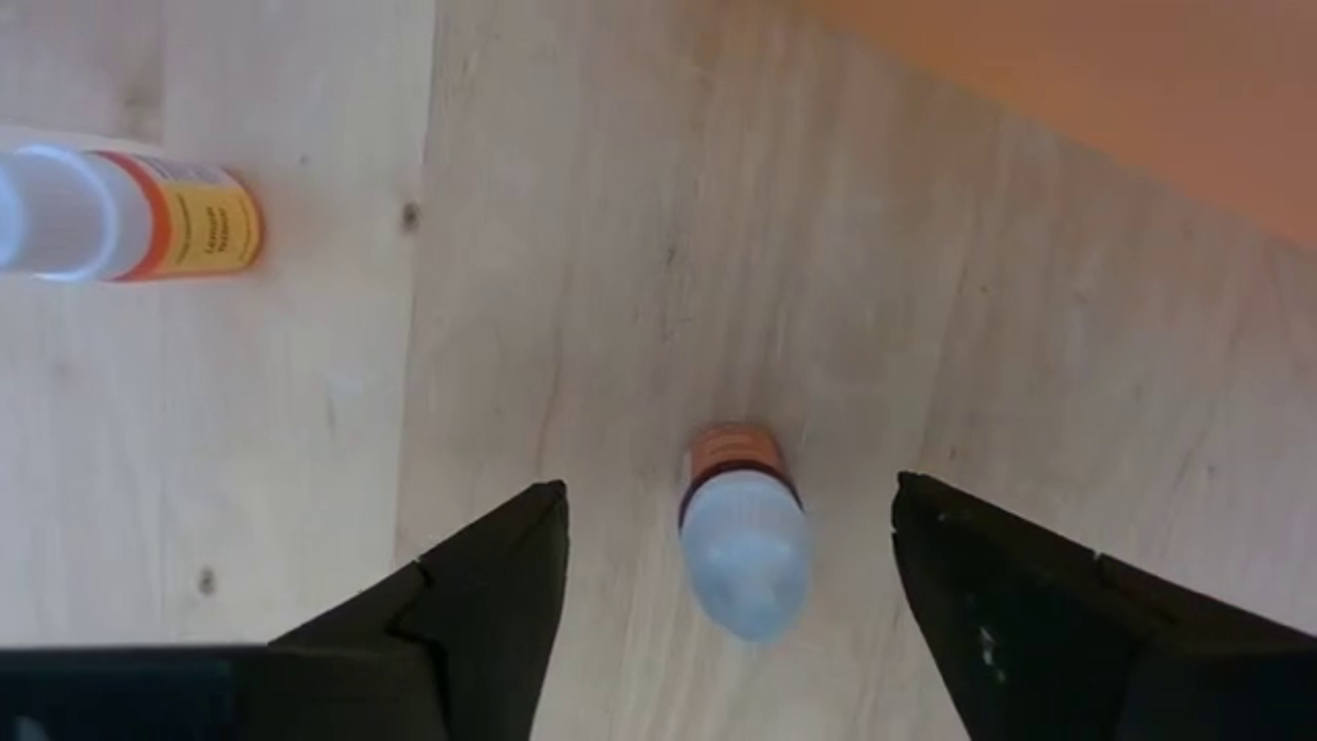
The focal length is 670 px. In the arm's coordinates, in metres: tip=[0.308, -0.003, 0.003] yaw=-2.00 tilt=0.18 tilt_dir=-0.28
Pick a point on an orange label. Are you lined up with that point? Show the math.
Orange label: pixel (735, 447)
Where the gripper would land: (725, 493)
Gap right in the image ≈ 0.002 m
Gap up in the image ≈ 0.008 m
Image right, in the arm's axes = (cos(yaw), sin(yaw)) = (cos(-2.00), sin(-2.00)) = (-0.416, -0.909)
Image up, in the arm's axes = (-sin(yaw), cos(yaw)) = (0.909, -0.416)
Move = gap right × image right + gap up × image up = 0.002 × (-0.416, -0.909) + 0.008 × (0.909, -0.416) = (0.006, -0.005) m
Target = tip + move = (0.308, -0.003) + (0.006, -0.005) = (0.314, -0.008) m
Length of the move = √(0.006² + (-0.005)²) = 0.008 m
Lined up (within 0.02 m)? 0.008 < 0.02, so yes
